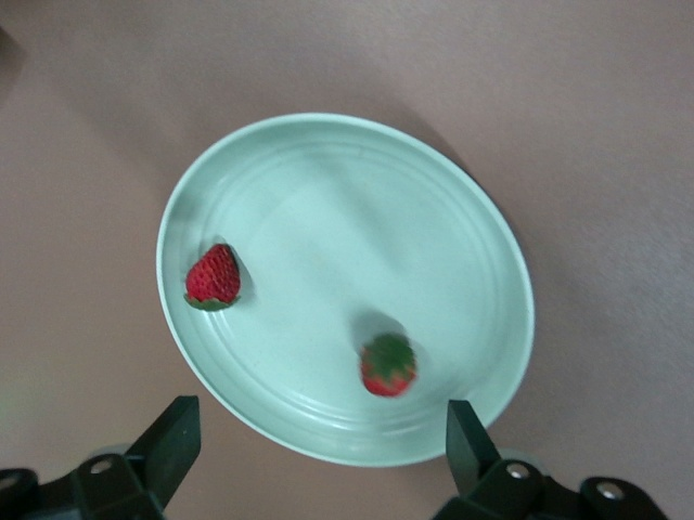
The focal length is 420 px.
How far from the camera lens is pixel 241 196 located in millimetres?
225

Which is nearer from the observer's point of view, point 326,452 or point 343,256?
point 343,256

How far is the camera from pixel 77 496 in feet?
0.309

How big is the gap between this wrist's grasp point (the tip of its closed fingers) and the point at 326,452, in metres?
0.105

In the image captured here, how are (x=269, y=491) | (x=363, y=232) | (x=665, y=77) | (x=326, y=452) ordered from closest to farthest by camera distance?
1. (x=665, y=77)
2. (x=363, y=232)
3. (x=326, y=452)
4. (x=269, y=491)

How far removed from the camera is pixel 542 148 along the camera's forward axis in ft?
0.606

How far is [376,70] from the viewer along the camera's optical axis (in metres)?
0.190

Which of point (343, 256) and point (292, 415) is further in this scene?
point (292, 415)

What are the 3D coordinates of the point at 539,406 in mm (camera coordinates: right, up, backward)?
(106, -80, -234)

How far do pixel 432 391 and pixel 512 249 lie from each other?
0.336 feet

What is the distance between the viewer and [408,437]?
9.56 inches

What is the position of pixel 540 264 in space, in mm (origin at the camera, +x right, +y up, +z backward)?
(93, 0, -204)

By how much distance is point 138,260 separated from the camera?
0.271m

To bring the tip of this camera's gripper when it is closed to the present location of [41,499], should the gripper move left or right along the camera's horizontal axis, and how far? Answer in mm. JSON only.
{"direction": "left", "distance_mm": 63}

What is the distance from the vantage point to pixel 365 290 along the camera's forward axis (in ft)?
0.760

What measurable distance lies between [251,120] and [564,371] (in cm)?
21.0

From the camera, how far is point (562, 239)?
197 mm

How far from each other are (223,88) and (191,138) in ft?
0.112

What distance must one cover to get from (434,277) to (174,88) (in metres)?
0.169

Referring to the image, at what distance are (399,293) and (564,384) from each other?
0.101 metres

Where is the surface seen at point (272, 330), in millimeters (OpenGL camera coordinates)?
(-48, -41, -258)

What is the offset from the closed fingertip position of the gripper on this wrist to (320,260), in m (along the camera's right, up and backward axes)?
(-0.006, 0.064, -0.068)

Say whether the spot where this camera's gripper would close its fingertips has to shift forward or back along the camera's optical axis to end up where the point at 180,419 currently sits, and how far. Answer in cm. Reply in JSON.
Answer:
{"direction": "back", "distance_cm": 3.1}

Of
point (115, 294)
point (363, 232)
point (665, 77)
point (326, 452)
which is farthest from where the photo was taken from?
point (115, 294)

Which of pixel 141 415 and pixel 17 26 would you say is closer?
pixel 17 26

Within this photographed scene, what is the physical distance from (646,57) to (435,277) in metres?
0.126

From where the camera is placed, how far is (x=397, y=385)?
0.724ft
